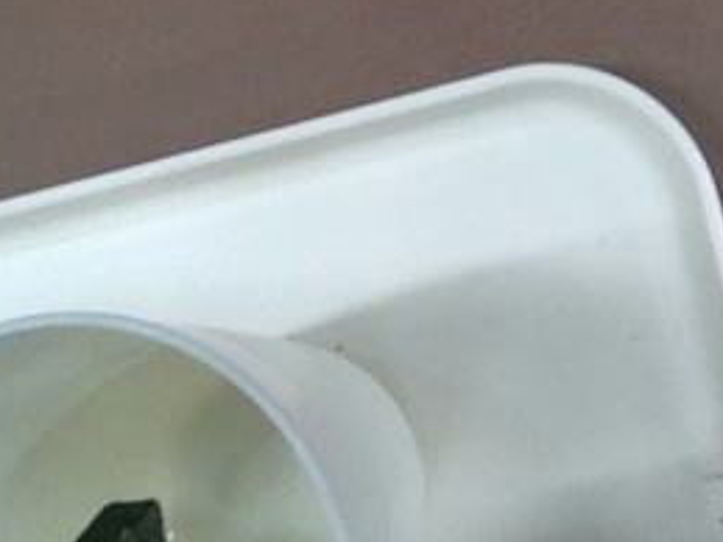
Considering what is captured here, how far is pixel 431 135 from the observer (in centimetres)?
21.8

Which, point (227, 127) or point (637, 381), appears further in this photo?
point (227, 127)

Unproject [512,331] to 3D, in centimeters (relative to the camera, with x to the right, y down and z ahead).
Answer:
(3.0, 1.2, 21.4)

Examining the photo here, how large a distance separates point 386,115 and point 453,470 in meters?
0.071

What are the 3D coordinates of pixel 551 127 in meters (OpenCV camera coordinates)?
(0.037, -0.028, 0.211)

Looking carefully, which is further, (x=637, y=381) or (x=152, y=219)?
(x=152, y=219)

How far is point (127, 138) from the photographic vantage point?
240 millimetres

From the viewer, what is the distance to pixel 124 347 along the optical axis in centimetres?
20.6

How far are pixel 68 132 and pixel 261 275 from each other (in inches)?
2.14

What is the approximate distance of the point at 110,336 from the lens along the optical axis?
19.3cm

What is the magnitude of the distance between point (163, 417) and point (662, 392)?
9.7 cm

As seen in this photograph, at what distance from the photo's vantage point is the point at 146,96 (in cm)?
23.9

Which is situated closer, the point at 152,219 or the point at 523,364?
the point at 523,364

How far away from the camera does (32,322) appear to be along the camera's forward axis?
15.2 cm

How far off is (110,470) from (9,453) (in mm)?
28

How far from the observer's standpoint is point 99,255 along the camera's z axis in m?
0.237

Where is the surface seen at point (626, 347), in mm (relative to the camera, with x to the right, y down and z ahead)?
(51, 15, 208)

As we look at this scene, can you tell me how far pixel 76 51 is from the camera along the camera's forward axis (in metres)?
0.243

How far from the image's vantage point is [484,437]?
0.710ft

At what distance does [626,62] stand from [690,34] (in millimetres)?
14

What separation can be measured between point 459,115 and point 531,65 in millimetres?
19
